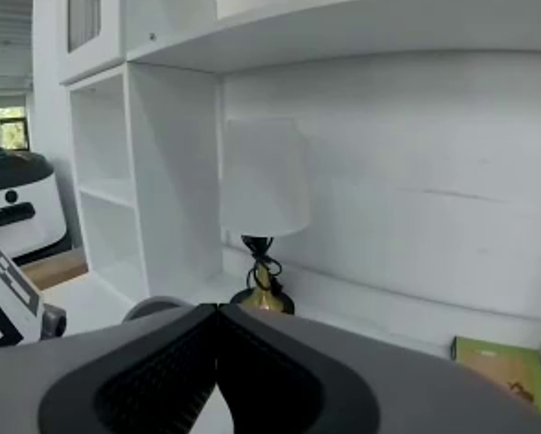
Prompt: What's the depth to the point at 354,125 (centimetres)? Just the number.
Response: 48

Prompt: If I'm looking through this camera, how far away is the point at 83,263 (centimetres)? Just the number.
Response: 86

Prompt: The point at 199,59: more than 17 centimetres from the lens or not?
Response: yes

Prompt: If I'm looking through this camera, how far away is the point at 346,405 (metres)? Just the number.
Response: 0.06

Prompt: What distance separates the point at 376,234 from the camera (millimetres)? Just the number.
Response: 519

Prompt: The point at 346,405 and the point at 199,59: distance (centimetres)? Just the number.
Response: 48

